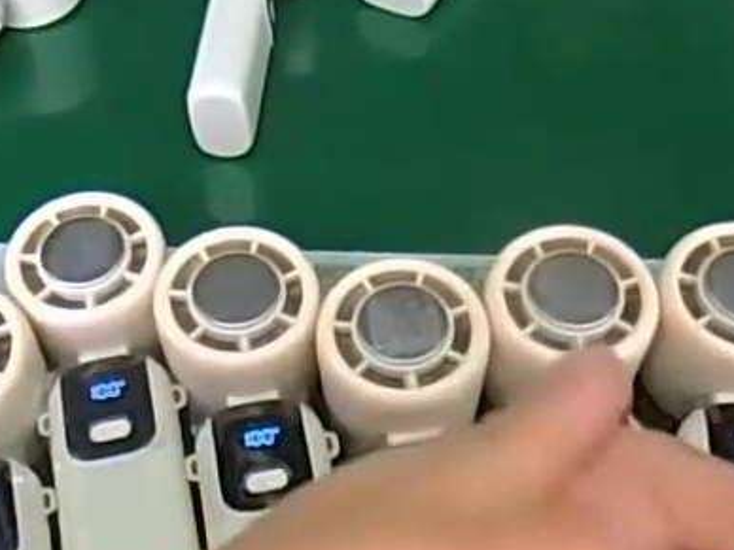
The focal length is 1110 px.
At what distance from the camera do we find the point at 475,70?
1235 millimetres

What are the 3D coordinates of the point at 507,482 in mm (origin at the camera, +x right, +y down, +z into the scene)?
(22, 33, 177)

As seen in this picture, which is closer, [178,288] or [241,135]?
[178,288]

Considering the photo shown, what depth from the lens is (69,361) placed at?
388 millimetres

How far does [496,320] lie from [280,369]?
73mm

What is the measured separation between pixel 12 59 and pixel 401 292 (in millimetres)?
299

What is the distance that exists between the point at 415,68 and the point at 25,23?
0.73 meters

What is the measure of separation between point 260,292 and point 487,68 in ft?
2.96

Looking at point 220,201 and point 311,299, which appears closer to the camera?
point 311,299

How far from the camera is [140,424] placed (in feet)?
1.20

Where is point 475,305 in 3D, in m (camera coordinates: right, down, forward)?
(0.035, 0.010, 0.367)

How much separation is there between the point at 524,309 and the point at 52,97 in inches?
13.08

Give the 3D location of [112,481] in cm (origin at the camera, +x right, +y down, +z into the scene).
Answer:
(-8.2, 6.6, 35.6)

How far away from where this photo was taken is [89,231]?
1.270ft

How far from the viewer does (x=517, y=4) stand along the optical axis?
1.19m

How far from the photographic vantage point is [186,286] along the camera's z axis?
14.75 inches

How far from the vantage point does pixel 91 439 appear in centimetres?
36.0

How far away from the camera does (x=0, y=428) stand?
36.1cm

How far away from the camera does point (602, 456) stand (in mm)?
180

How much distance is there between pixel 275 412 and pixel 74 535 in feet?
0.24

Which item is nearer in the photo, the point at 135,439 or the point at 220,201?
the point at 135,439
